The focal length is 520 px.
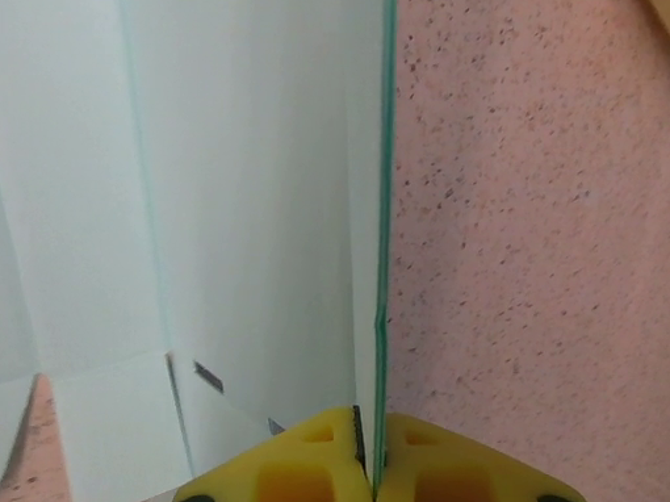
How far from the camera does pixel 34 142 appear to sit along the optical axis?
15.3 cm

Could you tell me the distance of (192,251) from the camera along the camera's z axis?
0.398 ft

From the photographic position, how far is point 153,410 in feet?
0.623

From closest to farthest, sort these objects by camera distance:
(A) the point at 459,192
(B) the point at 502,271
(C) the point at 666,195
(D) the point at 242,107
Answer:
(D) the point at 242,107
(A) the point at 459,192
(B) the point at 502,271
(C) the point at 666,195

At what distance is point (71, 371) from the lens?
17.3 cm

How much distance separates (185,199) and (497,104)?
17.3 cm

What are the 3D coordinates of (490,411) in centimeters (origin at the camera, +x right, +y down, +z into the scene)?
(8.9, 9.2, 28.8)

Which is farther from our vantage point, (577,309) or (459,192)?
(577,309)

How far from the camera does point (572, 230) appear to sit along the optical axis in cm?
28.8

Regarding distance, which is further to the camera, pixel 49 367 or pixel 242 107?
pixel 49 367

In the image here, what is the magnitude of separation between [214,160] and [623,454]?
409 mm

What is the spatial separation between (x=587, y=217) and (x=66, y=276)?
26.7 centimetres

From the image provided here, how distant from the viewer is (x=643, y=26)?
27.9cm

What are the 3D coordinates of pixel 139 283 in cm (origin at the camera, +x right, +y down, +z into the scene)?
(-6.5, 1.1, 17.7)

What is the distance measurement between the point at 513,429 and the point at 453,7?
23.6 cm

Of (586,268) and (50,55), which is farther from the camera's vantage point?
(586,268)

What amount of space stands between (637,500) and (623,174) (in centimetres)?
29.2

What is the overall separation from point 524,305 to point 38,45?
0.248 metres

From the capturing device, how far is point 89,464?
0.183 m

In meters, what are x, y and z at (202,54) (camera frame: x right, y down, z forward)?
(-0.027, -0.041, 0.108)

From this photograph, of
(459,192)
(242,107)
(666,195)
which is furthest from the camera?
(666,195)

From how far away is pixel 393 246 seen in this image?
0.743 feet

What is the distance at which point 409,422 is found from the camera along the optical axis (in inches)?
3.29
